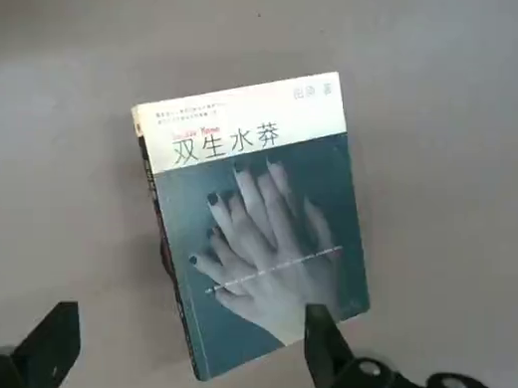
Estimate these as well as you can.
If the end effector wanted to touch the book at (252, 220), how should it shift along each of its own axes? right 0.035 metres, then up 0.004 metres, then forward 0.151 metres
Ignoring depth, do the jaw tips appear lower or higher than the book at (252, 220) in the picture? lower
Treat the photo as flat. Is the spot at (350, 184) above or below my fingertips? above
